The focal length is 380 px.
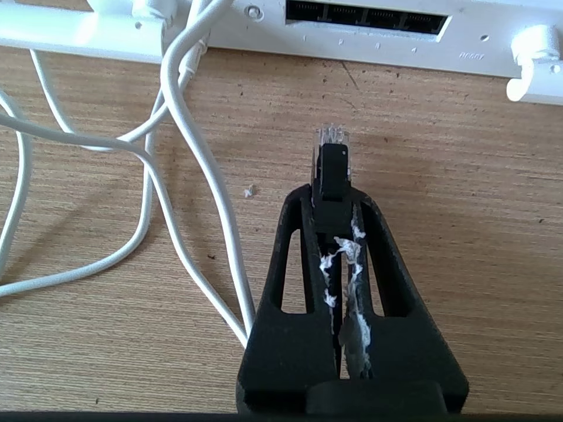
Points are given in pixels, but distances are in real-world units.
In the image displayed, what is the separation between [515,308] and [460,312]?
18 mm

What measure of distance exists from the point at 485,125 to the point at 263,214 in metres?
0.089

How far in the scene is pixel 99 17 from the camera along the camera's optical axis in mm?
121

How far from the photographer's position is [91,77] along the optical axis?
14.7 cm

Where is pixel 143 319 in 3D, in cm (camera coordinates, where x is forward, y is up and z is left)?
(11.9, -3.3, 4.2)

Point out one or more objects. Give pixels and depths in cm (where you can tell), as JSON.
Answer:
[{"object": "ethernet cable", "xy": [332, 136]}, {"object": "router", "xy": [366, 44], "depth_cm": 13.8}]

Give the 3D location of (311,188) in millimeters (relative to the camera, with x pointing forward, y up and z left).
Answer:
(115, 7, -9)

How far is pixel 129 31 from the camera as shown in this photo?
11.9 cm

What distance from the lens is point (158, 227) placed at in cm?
12.8

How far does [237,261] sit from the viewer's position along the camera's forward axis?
0.398 feet

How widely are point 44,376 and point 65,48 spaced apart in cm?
10.1

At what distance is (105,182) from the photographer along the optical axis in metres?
0.133

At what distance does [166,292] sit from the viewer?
0.399 ft

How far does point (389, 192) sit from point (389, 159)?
1.3 centimetres

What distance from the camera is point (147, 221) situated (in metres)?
0.128
